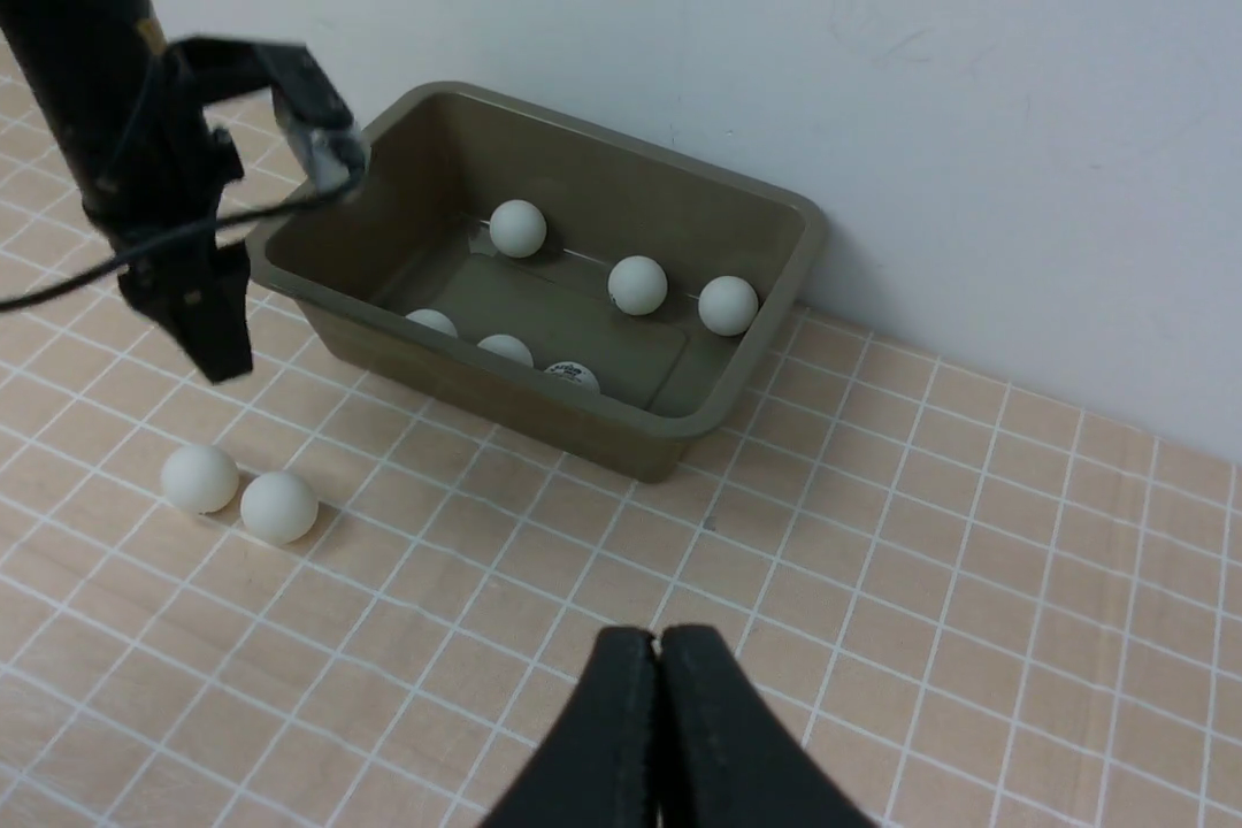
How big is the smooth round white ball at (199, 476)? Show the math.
Physical span ≈ 3.8 cm
Endpoints: (199, 445), (199, 513)
Span in pixels = 513 - 445 = 68 px
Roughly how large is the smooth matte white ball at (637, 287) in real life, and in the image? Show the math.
Physical span ≈ 4.0 cm
Endpoints: (631, 256), (643, 314)
Span in pixels = √((643 - 631)² + (314 - 256)²) = 59 px
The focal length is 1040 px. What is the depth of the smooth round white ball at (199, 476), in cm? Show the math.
Distance from the camera = focal length · physical span / span in pixels = 1040 · 3.8 / 68 = 58.1 cm
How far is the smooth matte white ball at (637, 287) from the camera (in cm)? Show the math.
Distance from the camera = focal length · physical span / span in pixels = 1040 · 4.0 / 59 = 70.5 cm
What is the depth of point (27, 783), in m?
0.50
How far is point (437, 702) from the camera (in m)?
0.54
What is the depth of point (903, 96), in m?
0.60
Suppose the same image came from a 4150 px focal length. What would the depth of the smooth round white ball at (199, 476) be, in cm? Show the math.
Distance from the camera = focal length · physical span / span in pixels = 4150 · 3.8 / 68 = 231.9 cm
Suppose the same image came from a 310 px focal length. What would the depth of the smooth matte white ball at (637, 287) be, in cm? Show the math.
Distance from the camera = focal length · physical span / span in pixels = 310 · 4.0 / 59 = 21.0 cm
